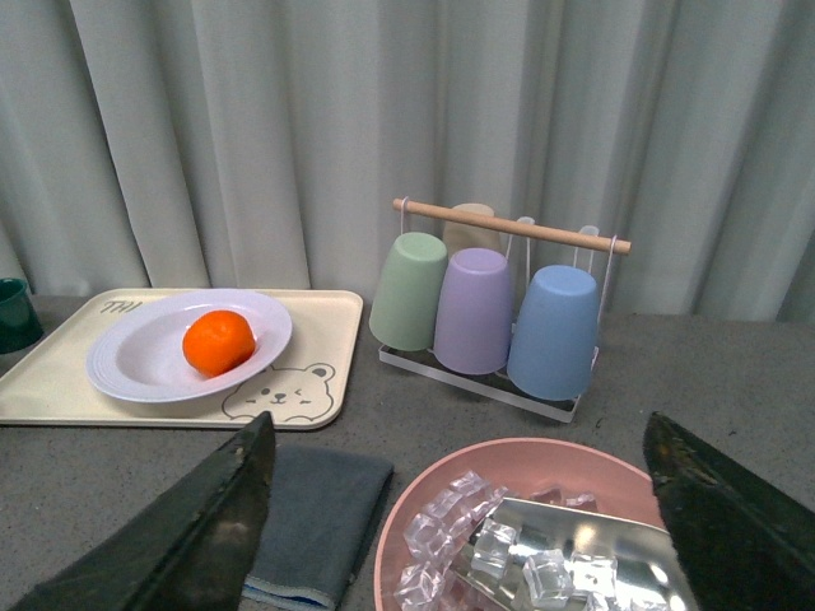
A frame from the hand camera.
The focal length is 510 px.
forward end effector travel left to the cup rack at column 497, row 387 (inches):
13.8
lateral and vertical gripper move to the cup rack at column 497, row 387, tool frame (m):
right by 0.085 and down by 0.269
